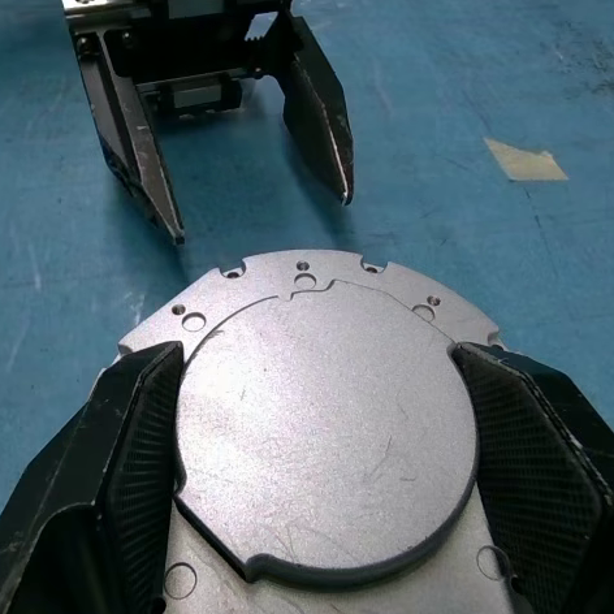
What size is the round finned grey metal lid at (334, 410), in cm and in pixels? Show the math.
Physical size ≈ 5.3 cm
Endpoints: (182, 464), (454, 368)
Apparent size = √((454 - 182)² + (464 - 368)²) = 288 px
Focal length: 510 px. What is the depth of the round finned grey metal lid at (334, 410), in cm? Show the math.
Distance = focal length · physical size / apparent size = 510 · 5.3 / 288 = 9.4 cm
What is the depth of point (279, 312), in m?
0.104
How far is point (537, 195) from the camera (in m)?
0.189
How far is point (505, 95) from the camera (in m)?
0.228
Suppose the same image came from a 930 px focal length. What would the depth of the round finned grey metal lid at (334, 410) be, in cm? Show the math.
Distance = focal length · physical size / apparent size = 930 · 5.3 / 288 = 17.1 cm
